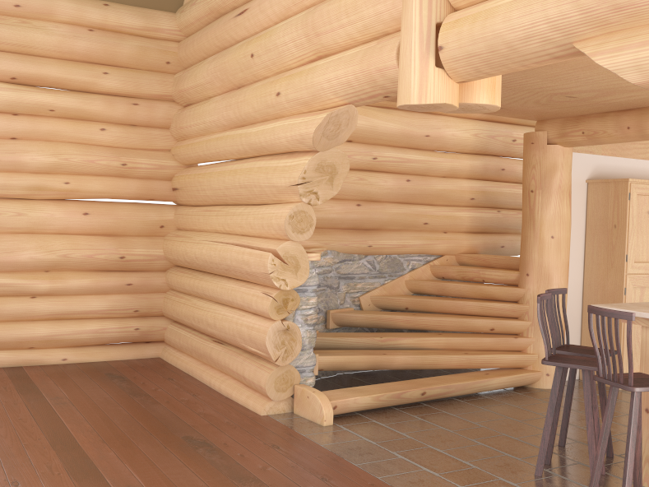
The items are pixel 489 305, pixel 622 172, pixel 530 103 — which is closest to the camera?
pixel 530 103

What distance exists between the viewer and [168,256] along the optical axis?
9.12m

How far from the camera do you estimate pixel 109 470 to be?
5.19m

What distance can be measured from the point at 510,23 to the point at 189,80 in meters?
5.32

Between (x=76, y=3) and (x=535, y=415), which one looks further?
(x=76, y=3)

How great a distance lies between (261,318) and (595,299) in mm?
4151

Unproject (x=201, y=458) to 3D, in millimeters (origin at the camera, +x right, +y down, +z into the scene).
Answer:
(-931, 1622, 5500)

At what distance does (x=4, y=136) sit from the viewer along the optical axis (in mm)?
8381

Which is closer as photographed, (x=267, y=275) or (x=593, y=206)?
(x=267, y=275)

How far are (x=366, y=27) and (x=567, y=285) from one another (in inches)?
171

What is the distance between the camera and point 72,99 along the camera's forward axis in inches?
338

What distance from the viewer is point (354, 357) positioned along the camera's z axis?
7.35 m

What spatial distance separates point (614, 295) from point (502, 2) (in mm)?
5214

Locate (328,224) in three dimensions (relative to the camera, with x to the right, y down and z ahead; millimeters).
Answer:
(47, -223, 8403)

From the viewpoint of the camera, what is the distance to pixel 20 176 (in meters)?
8.47

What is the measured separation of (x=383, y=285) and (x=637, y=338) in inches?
118

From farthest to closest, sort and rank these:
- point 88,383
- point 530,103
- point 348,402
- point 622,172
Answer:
point 622,172
point 88,383
point 530,103
point 348,402

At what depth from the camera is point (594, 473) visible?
4799mm

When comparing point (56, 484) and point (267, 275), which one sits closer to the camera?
point (56, 484)

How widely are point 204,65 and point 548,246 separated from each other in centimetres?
441

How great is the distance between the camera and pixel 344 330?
8663mm

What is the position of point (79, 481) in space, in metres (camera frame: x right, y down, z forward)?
(-1.66, 1.62, 4.95)

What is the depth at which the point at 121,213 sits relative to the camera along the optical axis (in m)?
9.08
